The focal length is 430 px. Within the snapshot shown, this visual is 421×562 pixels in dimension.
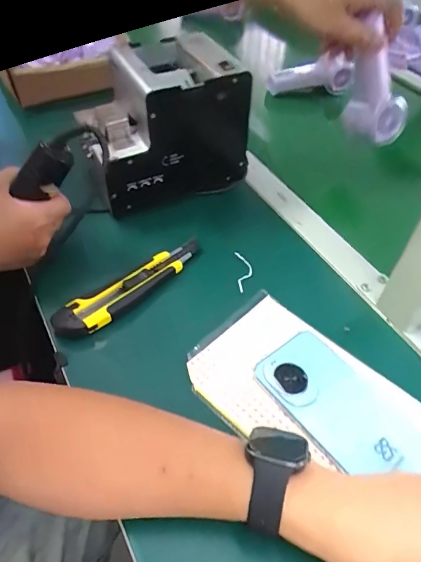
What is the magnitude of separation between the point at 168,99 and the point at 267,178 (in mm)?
174

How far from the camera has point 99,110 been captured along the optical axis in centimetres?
49.9

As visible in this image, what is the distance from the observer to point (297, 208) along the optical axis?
0.55 m

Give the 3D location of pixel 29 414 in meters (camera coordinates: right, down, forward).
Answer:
(-0.125, 0.092, 0.295)

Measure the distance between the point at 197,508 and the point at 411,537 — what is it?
0.421 ft

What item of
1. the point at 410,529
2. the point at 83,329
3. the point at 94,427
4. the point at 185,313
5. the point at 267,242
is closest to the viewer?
the point at 410,529

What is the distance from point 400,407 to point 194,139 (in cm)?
35.0

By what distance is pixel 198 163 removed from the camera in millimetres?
533

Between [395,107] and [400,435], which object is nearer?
[400,435]

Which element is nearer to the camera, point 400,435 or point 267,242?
point 400,435

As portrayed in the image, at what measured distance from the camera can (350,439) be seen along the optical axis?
0.34 metres

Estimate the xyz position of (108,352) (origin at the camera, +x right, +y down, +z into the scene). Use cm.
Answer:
(-9.9, 6.9, 41.4)

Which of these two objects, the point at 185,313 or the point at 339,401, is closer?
the point at 339,401

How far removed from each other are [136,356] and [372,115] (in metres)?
0.41

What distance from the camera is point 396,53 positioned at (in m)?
0.88

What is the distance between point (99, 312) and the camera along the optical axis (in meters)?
0.41

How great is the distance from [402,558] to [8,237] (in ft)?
1.31

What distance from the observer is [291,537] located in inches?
10.34

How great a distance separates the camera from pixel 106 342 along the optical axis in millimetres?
409

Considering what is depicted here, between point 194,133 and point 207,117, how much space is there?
2.2cm

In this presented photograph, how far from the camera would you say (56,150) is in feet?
1.32

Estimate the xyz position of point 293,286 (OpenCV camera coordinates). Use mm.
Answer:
(89, 6, 456)

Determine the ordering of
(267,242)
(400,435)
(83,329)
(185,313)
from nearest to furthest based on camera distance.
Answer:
1. (400,435)
2. (83,329)
3. (185,313)
4. (267,242)
